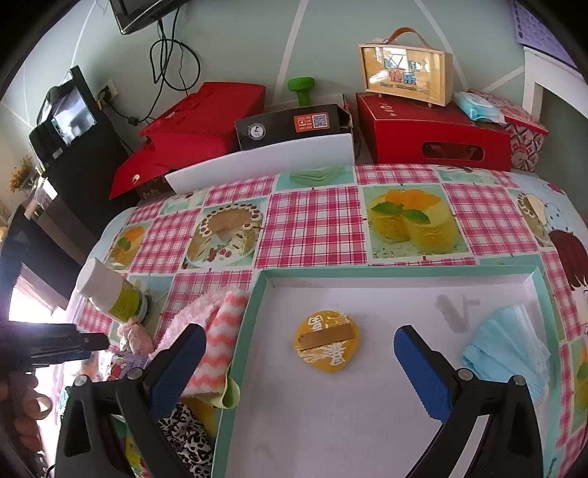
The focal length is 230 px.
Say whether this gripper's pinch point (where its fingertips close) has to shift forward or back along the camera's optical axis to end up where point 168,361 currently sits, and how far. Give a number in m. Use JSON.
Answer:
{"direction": "back", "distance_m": 0.059}

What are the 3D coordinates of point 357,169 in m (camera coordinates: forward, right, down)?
(0.308, 0.088, -0.133)

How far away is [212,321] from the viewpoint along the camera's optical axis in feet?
0.592

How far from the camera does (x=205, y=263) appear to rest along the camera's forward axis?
0.274 m

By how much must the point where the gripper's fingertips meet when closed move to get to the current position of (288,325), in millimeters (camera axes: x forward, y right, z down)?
(69, -10, 23)

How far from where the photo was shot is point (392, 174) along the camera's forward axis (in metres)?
0.285

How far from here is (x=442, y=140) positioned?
31.8 centimetres

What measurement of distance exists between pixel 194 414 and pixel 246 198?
11.38 inches

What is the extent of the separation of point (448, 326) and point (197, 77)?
799 mm

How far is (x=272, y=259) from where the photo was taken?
25.1cm

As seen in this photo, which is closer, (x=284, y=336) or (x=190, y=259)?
(x=284, y=336)

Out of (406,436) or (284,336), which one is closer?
(406,436)

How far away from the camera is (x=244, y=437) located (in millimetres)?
143

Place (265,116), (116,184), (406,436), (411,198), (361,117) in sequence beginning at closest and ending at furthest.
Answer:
(406,436), (411,198), (265,116), (361,117), (116,184)

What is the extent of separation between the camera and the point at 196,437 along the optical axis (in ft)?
0.435

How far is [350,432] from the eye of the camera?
132 mm

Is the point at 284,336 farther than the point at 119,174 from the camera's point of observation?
No

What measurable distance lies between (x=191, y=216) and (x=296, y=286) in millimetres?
231

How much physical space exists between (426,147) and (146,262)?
0.531m

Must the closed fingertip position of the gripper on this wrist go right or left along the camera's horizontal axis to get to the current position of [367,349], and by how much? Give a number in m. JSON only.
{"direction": "right", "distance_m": 0.056}

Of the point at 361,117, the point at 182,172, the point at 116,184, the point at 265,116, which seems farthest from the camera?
the point at 116,184

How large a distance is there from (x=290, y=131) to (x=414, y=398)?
0.398 metres

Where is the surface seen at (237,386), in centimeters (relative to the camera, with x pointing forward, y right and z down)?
(13.7, -4.3, 9.0)

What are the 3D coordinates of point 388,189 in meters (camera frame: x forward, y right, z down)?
(0.270, 0.119, -0.092)

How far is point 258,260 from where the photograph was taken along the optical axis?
0.834 feet

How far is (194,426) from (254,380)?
76 mm

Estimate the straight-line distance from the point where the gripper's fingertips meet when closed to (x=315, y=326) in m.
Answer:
0.051
